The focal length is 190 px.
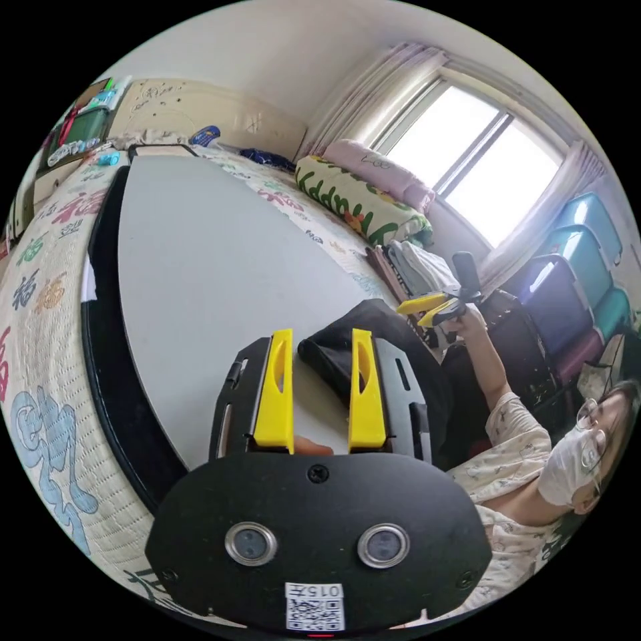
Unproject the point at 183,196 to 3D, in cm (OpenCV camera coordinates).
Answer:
(-50.5, -47.3, 46.4)

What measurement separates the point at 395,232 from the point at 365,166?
75.7 cm

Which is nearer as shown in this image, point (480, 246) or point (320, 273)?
point (320, 273)

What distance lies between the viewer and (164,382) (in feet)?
0.612

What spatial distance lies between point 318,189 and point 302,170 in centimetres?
34.4

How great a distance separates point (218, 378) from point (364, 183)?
1705 mm

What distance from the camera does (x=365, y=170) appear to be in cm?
128.1

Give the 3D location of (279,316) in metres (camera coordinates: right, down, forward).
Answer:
(-0.088, -0.024, 0.372)

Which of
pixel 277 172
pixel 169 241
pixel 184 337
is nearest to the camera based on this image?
pixel 184 337

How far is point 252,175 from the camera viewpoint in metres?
1.100

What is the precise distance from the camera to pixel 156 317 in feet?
0.741

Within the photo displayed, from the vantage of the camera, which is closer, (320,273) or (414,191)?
(320,273)

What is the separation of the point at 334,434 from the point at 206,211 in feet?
2.302

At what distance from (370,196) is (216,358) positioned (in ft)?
5.034

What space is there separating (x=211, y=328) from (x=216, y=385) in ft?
0.321

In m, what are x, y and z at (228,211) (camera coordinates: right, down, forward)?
(-0.335, -0.413, 0.544)

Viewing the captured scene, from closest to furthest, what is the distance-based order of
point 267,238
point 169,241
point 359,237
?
point 169,241
point 267,238
point 359,237

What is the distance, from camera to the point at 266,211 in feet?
2.279

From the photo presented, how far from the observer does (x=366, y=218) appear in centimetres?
125.8

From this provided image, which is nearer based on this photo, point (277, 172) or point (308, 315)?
point (308, 315)

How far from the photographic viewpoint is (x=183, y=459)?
0.148m

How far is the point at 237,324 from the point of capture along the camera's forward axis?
0.306 m

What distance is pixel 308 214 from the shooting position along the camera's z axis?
40.03 inches
